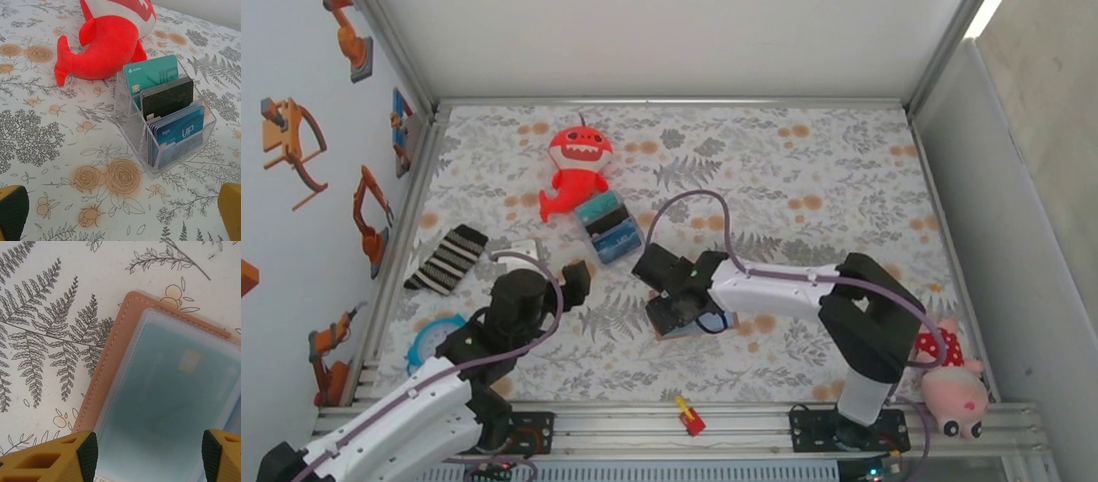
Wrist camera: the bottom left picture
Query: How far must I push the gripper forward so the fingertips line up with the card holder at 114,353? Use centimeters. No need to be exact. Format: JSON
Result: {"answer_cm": 3}
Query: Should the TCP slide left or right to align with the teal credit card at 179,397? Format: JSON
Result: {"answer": "right"}
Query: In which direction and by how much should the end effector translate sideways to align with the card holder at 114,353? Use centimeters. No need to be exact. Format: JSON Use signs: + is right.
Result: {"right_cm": -2}
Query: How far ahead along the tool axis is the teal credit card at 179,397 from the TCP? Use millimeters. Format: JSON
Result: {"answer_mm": 20}
